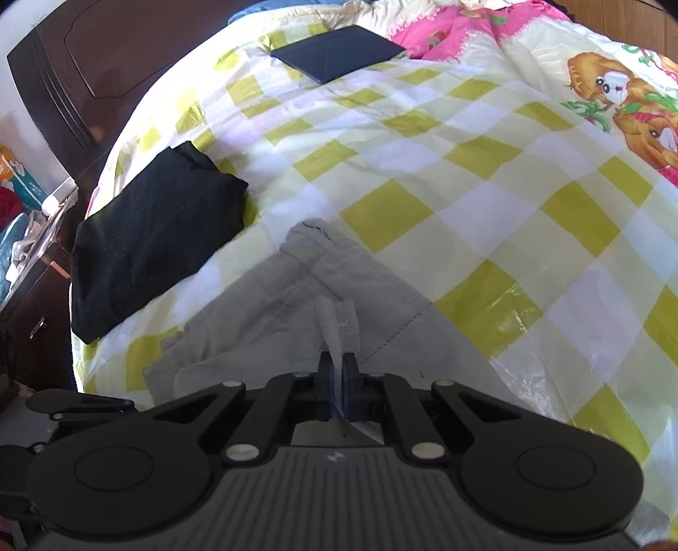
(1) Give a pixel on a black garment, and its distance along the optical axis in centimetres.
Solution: 156,237, 29.1 centimeters
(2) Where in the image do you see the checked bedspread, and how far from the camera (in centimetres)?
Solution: 423,169, 25.8 centimeters
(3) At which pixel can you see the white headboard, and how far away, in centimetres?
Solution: I'd need a view that shows the white headboard, and this one doesn't.
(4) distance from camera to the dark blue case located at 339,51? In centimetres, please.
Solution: ~50.4 centimeters
